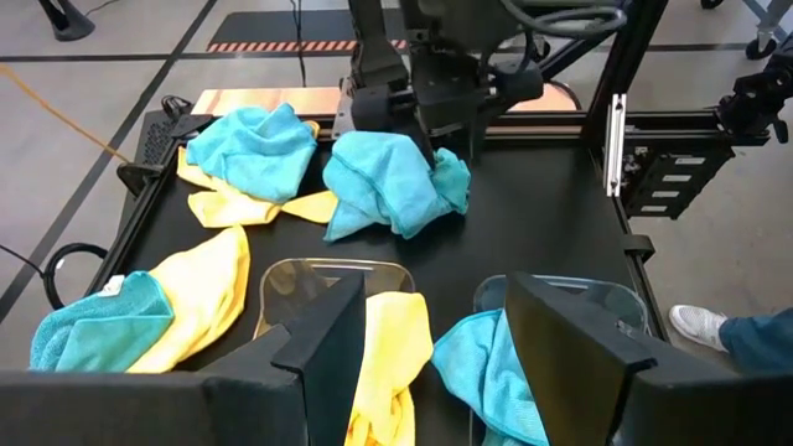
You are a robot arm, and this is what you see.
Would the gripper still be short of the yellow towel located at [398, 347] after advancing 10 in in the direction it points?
No.
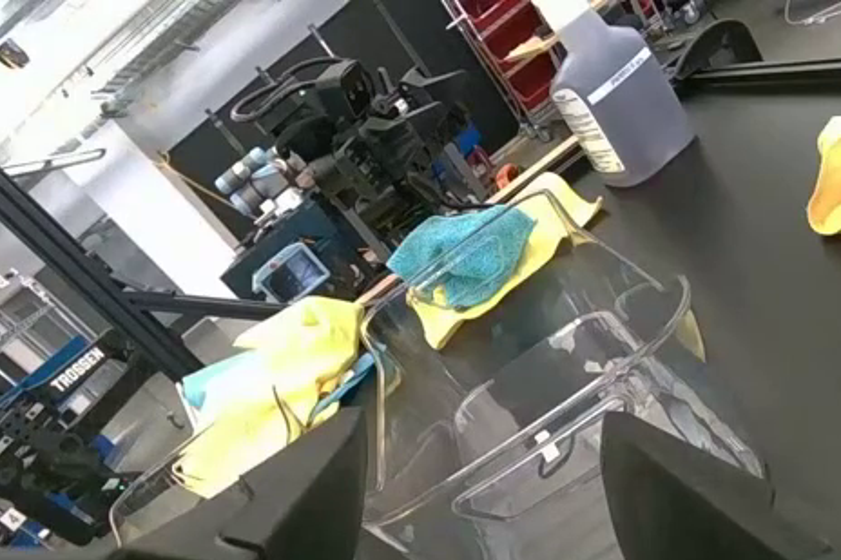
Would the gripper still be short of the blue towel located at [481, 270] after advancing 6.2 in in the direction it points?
Yes.
